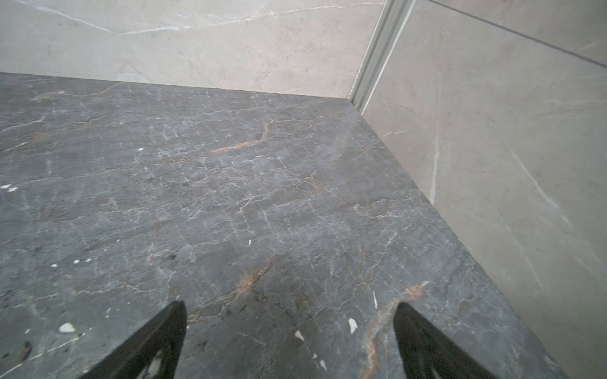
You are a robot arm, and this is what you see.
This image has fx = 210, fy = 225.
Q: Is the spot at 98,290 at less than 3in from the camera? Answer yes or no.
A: No.
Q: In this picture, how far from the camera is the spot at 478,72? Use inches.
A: Approx. 11.5in.
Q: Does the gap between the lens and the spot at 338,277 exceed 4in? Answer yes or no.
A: Yes.
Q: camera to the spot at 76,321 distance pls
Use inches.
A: Approx. 5.8in.
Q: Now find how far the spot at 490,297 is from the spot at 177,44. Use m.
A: Approx. 0.527m.
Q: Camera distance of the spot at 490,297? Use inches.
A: Approx. 8.9in.
